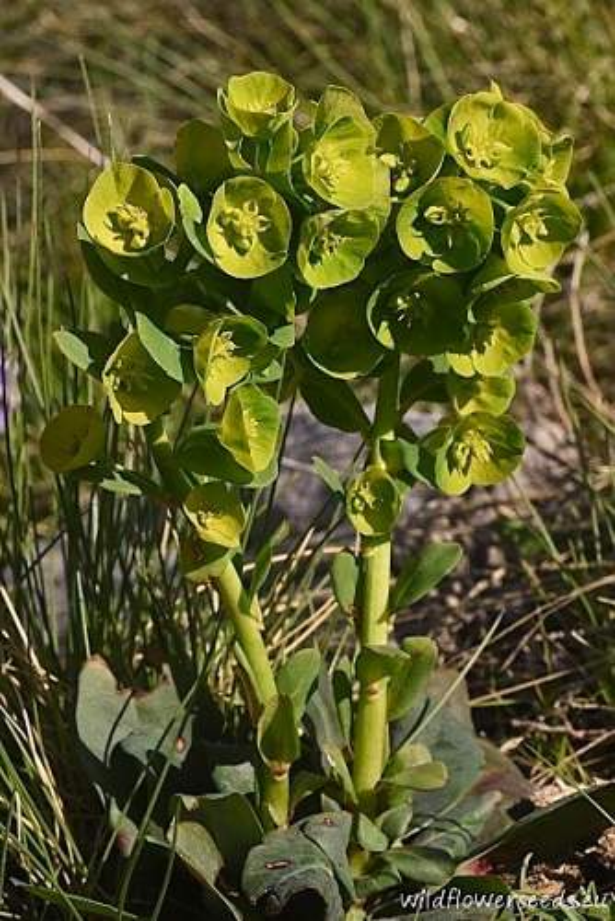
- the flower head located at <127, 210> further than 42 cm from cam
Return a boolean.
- true
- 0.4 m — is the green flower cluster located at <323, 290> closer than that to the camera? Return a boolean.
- false
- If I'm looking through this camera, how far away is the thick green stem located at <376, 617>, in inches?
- approximately 23.6 in
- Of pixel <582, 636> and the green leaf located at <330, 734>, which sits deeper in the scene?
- pixel <582, 636>
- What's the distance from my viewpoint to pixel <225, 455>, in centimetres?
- approximately 55.7 cm
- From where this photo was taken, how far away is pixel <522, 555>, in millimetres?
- approximately 807 mm
